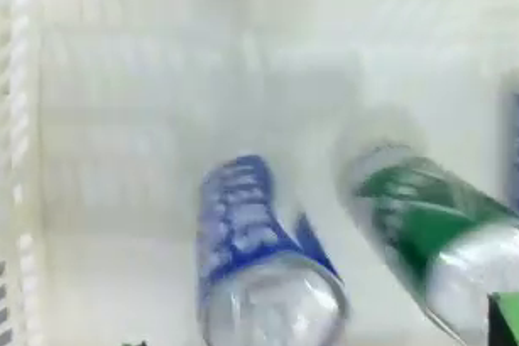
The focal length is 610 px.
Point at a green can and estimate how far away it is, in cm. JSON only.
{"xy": [457, 248], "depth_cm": 20.4}
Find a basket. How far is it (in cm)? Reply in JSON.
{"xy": [4, 2], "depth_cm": 25.3}
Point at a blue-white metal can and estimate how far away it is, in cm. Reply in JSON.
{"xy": [269, 291], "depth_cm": 18.8}
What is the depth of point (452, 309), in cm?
20.6
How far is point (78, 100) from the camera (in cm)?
30.1
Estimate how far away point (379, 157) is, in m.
0.316
